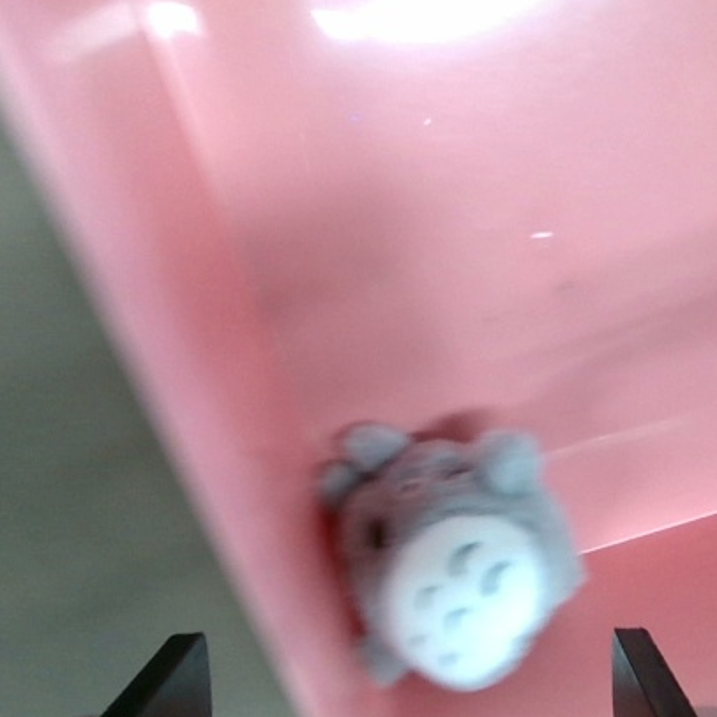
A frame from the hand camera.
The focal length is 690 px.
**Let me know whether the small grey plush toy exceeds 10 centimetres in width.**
No

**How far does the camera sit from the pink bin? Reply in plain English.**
The camera sees the pink bin at a depth of 26.3 centimetres.

